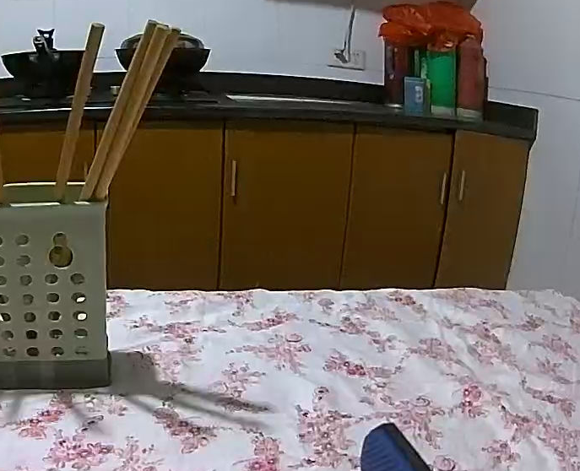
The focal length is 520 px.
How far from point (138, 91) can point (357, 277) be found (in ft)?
5.166

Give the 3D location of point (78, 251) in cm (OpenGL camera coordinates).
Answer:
(-14.0, -0.9, -32.7)

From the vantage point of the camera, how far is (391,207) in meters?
1.767

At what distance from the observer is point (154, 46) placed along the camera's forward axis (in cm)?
27.7

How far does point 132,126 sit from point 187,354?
0.692ft

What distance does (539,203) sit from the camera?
6.032ft

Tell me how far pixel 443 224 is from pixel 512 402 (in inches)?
58.92

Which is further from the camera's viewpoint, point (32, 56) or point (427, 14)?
point (427, 14)

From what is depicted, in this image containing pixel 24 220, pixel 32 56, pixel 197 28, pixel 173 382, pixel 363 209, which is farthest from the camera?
pixel 197 28

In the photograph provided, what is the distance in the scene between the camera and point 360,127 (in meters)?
1.658

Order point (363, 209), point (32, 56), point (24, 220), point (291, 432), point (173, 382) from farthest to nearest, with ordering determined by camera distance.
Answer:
point (363, 209)
point (32, 56)
point (173, 382)
point (291, 432)
point (24, 220)

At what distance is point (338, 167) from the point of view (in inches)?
65.99

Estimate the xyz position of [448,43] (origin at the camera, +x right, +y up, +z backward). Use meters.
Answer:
(0.695, 0.788, -1.993)

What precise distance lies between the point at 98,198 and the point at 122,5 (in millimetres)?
1851

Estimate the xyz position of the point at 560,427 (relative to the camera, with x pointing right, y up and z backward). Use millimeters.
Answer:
(236, -146, -371)

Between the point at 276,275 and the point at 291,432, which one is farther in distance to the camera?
the point at 276,275

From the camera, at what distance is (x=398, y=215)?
1.784 metres

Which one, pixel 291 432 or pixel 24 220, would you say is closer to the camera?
pixel 24 220

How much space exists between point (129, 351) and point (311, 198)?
1.300 metres

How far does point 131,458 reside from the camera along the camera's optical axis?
11.44 inches

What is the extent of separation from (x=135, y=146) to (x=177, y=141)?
0.416 ft

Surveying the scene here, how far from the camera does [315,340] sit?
480 millimetres

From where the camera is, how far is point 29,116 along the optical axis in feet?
4.470
